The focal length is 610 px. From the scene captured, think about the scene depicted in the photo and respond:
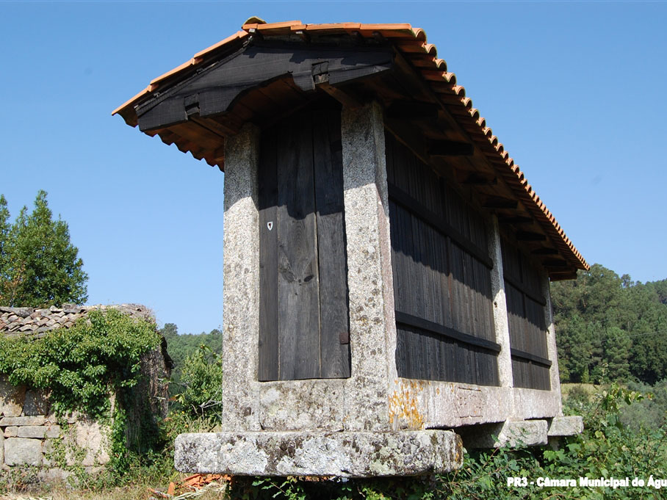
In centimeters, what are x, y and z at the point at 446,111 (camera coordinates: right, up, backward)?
(72, 89, -393)

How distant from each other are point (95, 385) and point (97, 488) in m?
1.25

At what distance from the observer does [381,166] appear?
3.57 meters

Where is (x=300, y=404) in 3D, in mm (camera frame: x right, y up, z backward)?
(-185, -877, -3470)

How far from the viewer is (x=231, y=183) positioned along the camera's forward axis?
13.1ft

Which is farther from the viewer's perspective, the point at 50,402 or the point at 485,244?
the point at 50,402

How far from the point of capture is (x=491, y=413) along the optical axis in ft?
16.4

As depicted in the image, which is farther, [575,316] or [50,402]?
[575,316]

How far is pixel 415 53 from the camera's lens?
10.7 ft

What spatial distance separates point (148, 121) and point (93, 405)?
5.17m

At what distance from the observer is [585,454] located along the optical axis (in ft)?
20.8

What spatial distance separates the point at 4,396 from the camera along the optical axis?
7.91 m

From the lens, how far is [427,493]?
3361 mm

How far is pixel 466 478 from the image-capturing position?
424 cm

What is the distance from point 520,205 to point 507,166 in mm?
1238

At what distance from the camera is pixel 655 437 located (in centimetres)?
525

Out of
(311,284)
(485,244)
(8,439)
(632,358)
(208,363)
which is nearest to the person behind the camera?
(311,284)

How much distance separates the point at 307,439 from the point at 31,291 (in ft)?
67.9

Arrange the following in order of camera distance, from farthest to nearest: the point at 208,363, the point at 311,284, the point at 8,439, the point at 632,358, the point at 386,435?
the point at 632,358 > the point at 208,363 > the point at 8,439 > the point at 311,284 > the point at 386,435

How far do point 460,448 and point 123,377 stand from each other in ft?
19.6

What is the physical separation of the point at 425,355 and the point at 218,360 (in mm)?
6807

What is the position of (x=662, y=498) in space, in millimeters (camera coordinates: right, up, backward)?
(2687, -2030, -5065)

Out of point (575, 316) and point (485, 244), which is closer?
point (485, 244)
